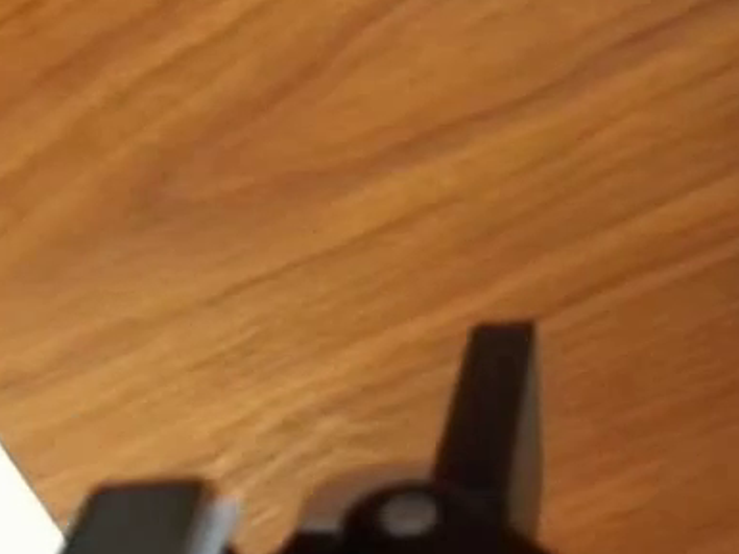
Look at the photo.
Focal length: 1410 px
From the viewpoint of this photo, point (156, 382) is 14.0 in away.
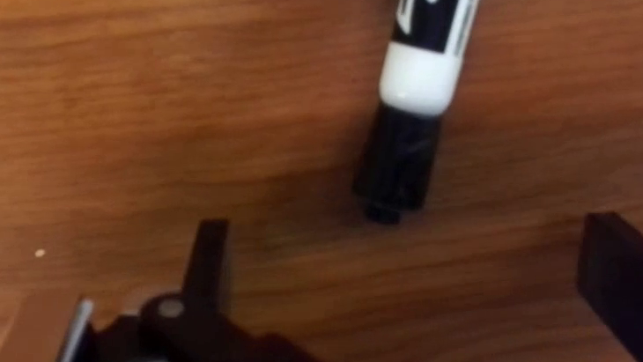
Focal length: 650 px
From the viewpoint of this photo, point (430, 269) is 6.8 in away.
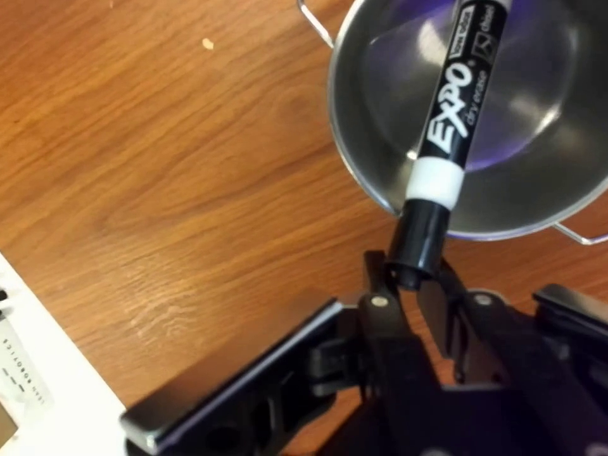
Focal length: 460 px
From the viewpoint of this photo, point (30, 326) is 56.1 in away.
